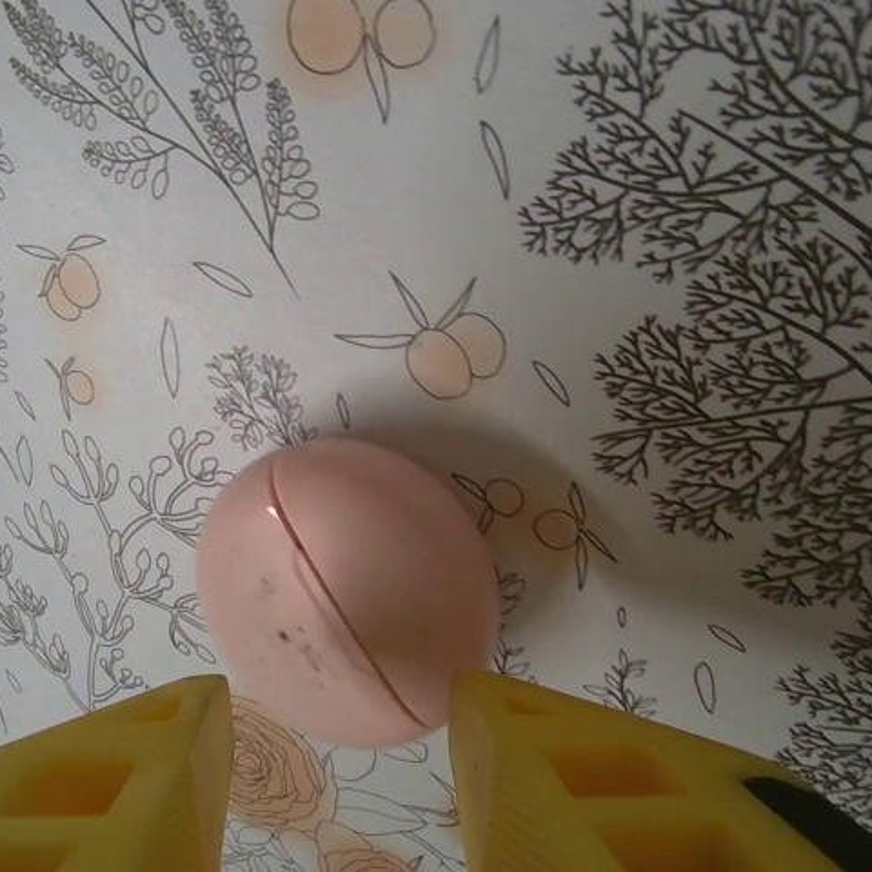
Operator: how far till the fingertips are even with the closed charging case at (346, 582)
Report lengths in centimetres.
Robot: 1.0 cm or so.
